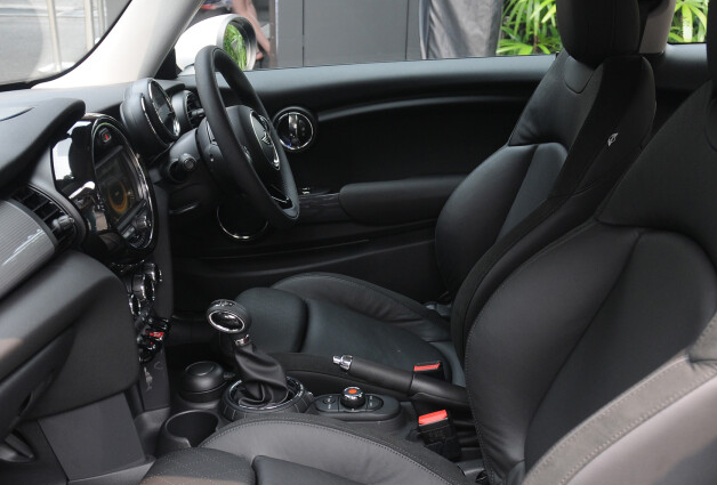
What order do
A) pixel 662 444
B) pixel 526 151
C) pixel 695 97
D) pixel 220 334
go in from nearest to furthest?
pixel 662 444 < pixel 695 97 < pixel 220 334 < pixel 526 151

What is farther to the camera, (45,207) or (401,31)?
(401,31)

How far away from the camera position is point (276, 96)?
99.2 inches

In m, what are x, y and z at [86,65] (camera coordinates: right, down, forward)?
(-0.65, -0.42, 2.10)

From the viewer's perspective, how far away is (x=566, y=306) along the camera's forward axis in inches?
50.4

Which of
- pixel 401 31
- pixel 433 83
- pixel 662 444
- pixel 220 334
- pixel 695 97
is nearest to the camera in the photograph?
pixel 662 444

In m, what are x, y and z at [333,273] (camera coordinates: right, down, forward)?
(-0.07, 0.09, 2.38)

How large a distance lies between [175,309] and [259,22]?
4.21 ft

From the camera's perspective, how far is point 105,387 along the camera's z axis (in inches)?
56.7

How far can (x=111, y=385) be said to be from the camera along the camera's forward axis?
1.45m

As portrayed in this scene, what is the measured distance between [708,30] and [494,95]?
5.02 feet

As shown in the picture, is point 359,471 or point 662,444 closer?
point 662,444

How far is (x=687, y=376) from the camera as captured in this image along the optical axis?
871 millimetres

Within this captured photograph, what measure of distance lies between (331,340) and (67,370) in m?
0.64

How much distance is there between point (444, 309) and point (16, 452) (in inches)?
48.5

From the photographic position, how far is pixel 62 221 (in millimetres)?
1306

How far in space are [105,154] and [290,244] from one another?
1.06m

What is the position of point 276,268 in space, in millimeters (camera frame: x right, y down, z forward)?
(-230, 75, 2442)

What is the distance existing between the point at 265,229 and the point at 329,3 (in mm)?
1719

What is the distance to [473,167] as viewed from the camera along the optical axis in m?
2.69

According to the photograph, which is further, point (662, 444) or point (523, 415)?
point (523, 415)

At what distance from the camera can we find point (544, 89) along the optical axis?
6.65ft

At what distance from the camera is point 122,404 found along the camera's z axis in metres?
1.49
